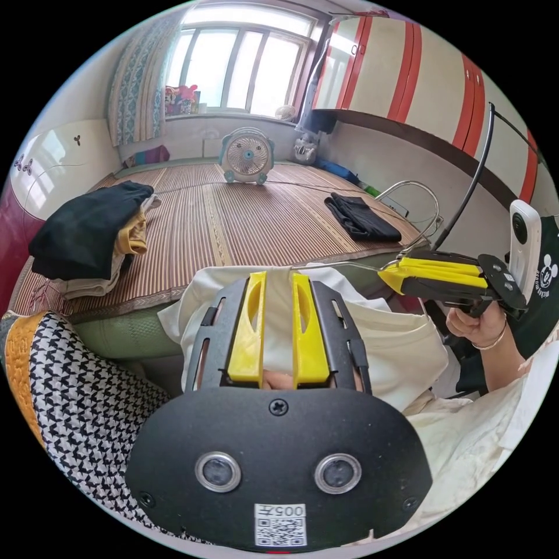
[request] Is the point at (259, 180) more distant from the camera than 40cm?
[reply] yes
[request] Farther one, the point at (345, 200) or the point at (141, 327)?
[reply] the point at (345, 200)
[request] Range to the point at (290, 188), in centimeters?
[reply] 98.3cm
